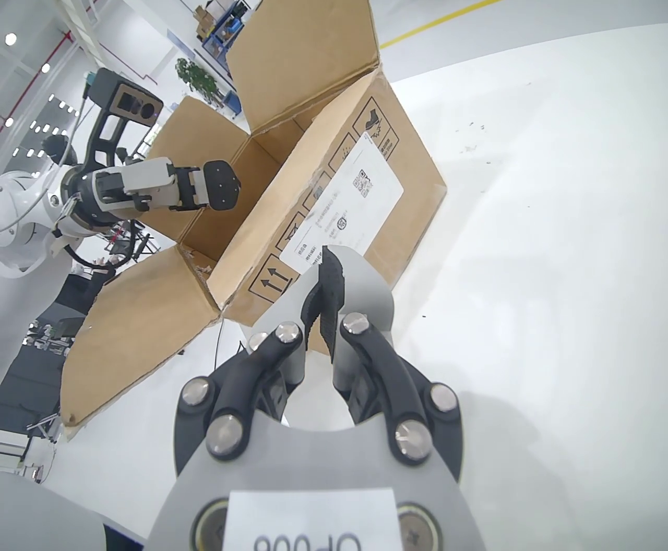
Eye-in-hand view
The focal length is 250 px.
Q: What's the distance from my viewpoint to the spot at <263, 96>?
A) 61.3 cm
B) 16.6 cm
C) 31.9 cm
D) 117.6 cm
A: C
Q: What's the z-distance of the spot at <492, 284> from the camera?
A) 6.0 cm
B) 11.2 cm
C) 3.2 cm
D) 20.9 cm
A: D
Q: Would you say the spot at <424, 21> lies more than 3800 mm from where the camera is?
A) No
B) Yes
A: A
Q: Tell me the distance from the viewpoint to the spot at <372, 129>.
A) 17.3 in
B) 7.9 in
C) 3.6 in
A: B
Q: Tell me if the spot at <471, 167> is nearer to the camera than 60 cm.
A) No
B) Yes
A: B
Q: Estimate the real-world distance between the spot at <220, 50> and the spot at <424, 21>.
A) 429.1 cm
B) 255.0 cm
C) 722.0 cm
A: A
